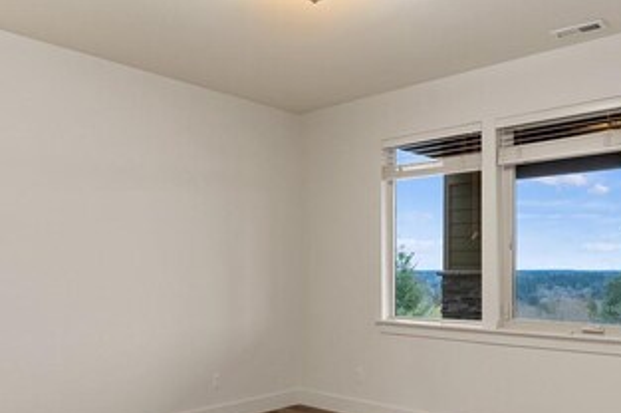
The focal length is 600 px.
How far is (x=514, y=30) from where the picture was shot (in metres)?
3.70

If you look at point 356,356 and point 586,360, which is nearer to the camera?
point 586,360

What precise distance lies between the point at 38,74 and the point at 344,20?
1922 millimetres

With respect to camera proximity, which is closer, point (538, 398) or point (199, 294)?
point (538, 398)

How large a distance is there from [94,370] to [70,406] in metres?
0.27

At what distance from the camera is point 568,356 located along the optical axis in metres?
3.77

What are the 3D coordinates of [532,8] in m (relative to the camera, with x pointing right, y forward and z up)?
(1.19, 3.41, 1.03)

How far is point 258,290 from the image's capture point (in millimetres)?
5049

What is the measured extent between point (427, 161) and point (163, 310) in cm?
232

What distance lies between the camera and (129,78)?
14.2ft

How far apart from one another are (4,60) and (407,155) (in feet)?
9.54

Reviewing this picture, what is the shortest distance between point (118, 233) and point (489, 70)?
282cm

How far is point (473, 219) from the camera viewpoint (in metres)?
4.49

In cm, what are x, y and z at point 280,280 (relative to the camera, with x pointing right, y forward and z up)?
(-27, 525, -68)

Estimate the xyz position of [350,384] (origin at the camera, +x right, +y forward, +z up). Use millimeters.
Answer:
(338, 4944, -1531)

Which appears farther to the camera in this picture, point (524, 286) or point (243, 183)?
point (243, 183)

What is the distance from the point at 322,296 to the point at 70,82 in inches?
104

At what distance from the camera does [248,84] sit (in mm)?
4727

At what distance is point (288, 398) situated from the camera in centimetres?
520

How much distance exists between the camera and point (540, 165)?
422 cm

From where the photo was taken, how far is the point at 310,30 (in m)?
3.69
